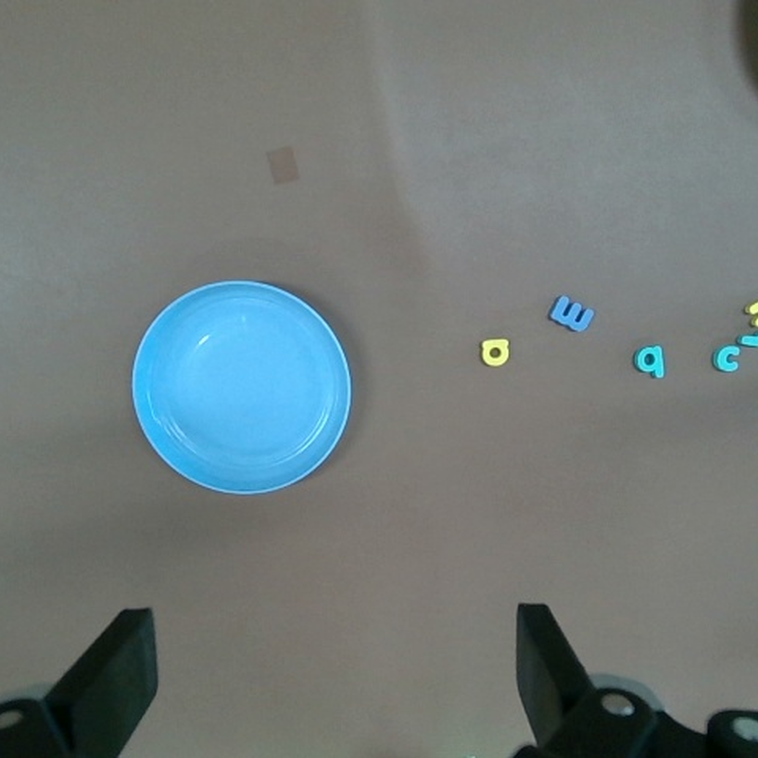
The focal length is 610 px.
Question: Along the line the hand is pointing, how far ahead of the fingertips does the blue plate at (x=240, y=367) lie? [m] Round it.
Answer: 0.42 metres

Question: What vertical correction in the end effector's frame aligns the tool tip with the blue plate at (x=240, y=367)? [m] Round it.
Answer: 0.04 metres up

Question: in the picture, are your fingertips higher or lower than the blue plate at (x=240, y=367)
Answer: lower

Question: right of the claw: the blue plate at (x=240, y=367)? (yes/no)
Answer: no

